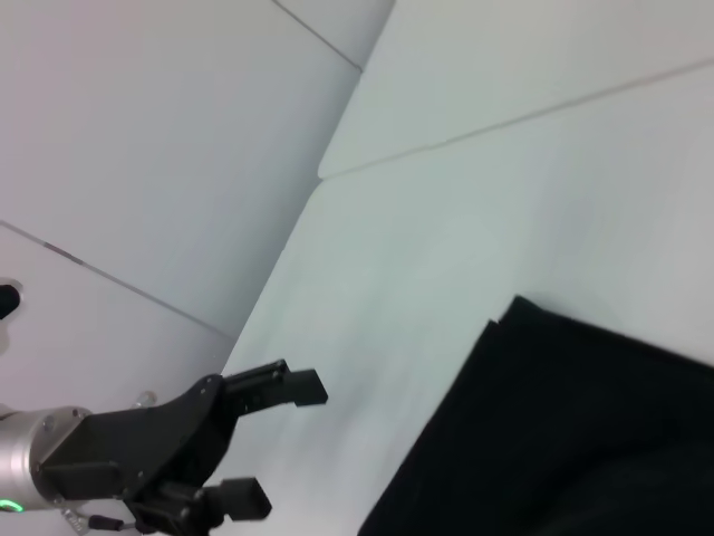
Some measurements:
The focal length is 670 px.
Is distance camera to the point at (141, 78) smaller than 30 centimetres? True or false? False
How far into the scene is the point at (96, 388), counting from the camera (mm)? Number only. 760
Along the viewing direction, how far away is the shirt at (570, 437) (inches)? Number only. 13.0
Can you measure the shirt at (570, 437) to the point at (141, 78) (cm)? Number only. 63.7
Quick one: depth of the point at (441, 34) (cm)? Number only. 73.8
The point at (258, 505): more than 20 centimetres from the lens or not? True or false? True
